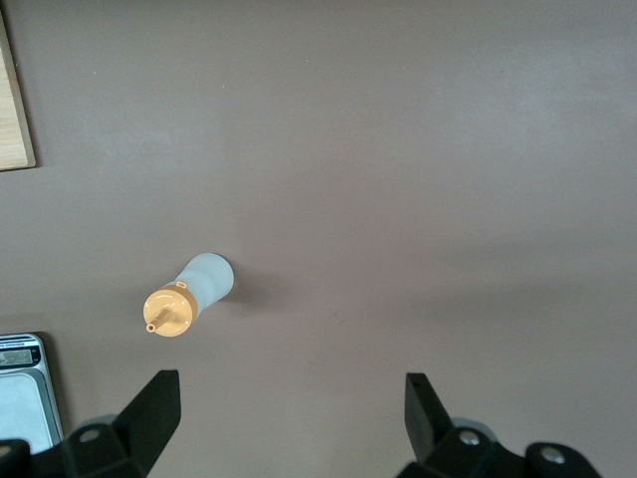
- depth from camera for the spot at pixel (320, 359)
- The spot at pixel (320, 359) lies at roughly 58.2 centimeters from the camera.
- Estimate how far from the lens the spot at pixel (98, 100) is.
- The spot at pixel (98, 100) sits 52.5 centimeters from the camera.
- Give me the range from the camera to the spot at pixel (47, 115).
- The camera is separated from the spot at pixel (47, 115) by 53.0 centimeters.
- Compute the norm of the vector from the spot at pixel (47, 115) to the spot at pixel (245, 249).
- The direct distance between the spot at pixel (47, 115) and the spot at pixel (245, 249) works out to 33.1 centimeters.
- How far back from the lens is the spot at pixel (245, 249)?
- The spot at pixel (245, 249) lies at roughly 55.6 centimeters from the camera.
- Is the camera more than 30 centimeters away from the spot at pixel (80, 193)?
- yes
